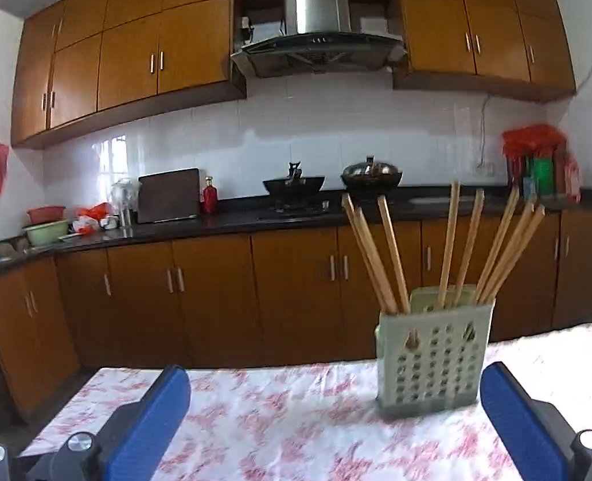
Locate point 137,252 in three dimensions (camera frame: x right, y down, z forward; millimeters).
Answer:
(-763, 45, 1579)

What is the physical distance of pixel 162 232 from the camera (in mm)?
1600

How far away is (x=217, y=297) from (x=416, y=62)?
1520 mm

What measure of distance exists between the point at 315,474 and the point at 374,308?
1.314m

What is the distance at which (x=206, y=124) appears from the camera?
2051mm

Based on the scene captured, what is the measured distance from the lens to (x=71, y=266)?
1618 mm

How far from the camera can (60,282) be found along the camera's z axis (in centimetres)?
163.6

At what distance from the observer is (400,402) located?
367 mm

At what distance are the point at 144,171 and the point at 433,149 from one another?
1.820 metres

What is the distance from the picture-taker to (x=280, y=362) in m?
1.622

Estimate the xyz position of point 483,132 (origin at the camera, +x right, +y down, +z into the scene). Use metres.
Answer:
(1.175, -0.718, 1.953)

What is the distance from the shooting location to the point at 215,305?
1.592 metres

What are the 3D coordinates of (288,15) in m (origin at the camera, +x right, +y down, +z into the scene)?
(-0.076, -1.222, 1.635)

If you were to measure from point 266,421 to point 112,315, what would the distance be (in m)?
1.554

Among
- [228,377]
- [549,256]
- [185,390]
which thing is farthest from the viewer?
[549,256]

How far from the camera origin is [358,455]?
31.7 centimetres

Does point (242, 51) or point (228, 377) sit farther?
point (242, 51)

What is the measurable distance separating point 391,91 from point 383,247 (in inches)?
41.66

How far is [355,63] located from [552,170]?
1.353 m

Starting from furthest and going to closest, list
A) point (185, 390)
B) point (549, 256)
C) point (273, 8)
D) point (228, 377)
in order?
point (273, 8) > point (549, 256) > point (228, 377) > point (185, 390)

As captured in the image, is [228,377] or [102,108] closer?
[228,377]

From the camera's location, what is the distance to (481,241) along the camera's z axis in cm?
148.9

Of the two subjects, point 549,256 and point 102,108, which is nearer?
point 549,256
